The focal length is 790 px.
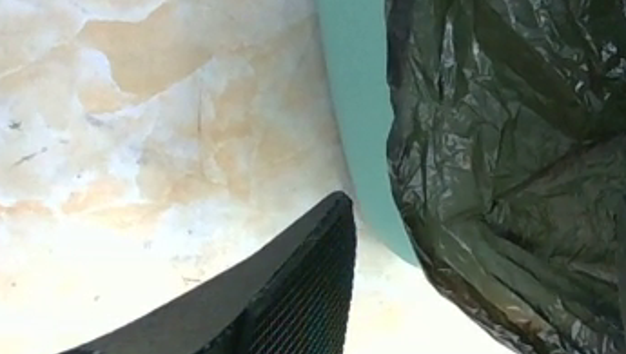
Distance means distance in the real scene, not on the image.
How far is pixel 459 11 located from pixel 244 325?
8.8cm

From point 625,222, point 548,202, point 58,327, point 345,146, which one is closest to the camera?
point 625,222

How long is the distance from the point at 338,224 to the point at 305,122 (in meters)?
0.177

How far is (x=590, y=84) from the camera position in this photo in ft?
0.449

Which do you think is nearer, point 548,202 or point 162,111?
point 548,202

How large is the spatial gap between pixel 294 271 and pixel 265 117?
0.196 meters

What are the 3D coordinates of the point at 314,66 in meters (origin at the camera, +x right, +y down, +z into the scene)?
(0.002, -0.043, 0.308)

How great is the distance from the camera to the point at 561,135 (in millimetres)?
146

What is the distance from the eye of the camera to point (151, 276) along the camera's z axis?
287 mm

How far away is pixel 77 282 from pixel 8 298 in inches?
0.77

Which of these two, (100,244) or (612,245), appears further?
(100,244)

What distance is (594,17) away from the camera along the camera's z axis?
0.432ft

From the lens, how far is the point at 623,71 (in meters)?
0.132

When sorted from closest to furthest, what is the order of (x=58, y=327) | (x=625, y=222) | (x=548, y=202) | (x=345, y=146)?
1. (x=625, y=222)
2. (x=548, y=202)
3. (x=58, y=327)
4. (x=345, y=146)

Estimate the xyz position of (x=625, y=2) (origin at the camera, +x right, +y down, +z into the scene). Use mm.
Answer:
(54, -30, 128)

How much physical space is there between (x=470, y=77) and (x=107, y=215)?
0.158m

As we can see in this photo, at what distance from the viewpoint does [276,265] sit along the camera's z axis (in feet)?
0.362

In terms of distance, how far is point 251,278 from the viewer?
10.7 cm

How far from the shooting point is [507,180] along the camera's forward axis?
0.520 ft

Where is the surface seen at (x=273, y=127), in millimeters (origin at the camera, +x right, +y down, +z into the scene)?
(-13, -19, 302)

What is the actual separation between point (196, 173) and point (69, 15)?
2.61 inches

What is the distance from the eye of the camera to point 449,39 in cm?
15.9

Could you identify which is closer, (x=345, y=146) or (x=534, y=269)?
(x=534, y=269)
